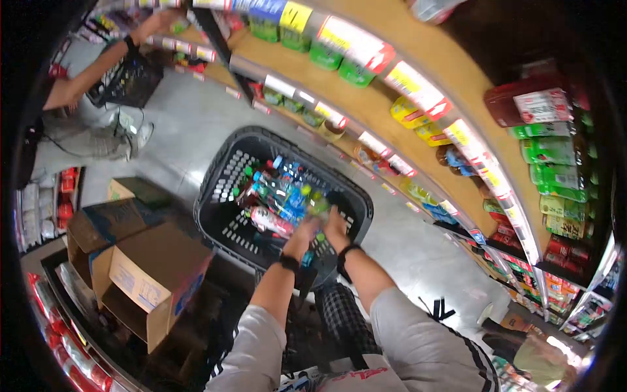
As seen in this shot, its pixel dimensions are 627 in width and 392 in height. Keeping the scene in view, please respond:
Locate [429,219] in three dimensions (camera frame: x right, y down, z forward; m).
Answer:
(0.612, 0.081, 1.024)

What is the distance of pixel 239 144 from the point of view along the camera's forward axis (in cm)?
54.0

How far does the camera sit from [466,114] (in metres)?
0.218

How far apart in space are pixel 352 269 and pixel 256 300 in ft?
0.697

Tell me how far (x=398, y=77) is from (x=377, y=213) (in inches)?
35.20

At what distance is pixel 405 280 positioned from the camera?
1.188 m

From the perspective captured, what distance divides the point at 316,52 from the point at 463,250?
1.339 m

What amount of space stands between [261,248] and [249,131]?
1.326 feet

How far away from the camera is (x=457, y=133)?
0.802 feet

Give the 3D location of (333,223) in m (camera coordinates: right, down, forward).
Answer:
(0.032, 0.051, 0.560)

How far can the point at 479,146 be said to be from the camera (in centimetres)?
23.9

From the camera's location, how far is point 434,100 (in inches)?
8.64

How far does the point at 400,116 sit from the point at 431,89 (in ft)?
0.951

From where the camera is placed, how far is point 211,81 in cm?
78.0

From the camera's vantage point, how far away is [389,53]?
19.3cm

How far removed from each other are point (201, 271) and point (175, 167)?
0.614 meters

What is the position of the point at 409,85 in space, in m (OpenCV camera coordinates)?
(0.119, -0.163, 0.218)

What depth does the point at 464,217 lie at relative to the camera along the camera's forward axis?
1.988ft
